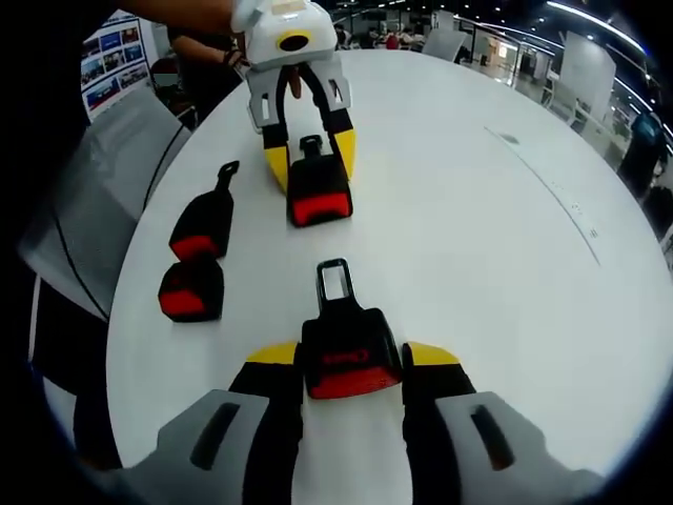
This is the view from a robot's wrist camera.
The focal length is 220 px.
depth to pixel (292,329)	13.4 centimetres
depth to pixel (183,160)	30.8 centimetres
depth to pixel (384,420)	9.7 centimetres
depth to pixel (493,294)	13.4 centimetres
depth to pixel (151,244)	19.1 centimetres
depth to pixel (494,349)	11.1 centimetres
